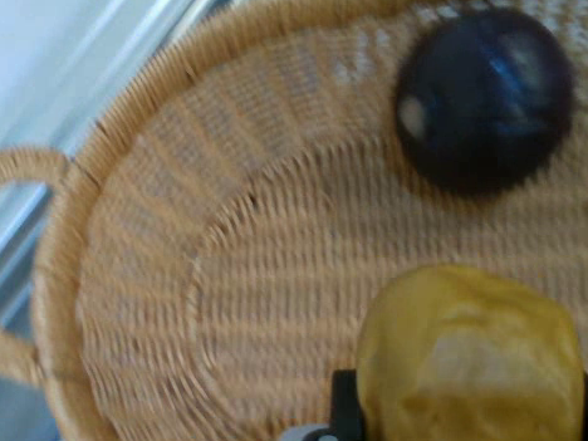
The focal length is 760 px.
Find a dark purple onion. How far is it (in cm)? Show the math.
Position in the image: (485, 98)
Opposite edges: (433, 29), (533, 172)
Size in pixels = √((533 − 433)² + (172 − 29)²) = 174 px
True size ≈ 7.7 cm
Depth = focal length × true size / size in pixels = 760 × 7.7 / 174 = 33.6 cm
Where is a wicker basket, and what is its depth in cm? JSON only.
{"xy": [166, 292], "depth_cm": 38.3}
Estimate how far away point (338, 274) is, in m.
0.375
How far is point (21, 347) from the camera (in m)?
0.312
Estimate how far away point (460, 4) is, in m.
0.362
